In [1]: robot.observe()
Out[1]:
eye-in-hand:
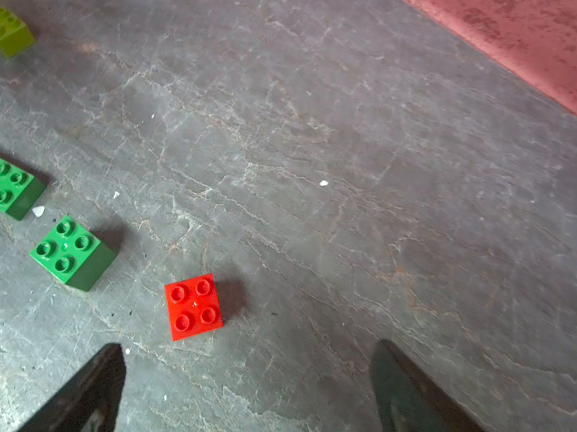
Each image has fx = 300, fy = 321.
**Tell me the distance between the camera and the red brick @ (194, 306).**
Its depth is about 7.5 in.

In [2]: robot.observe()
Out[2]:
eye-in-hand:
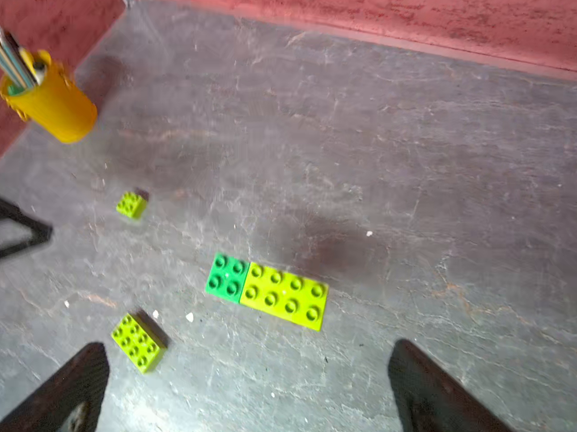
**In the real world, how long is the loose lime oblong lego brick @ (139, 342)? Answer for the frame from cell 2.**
Maybe 2.7 in.

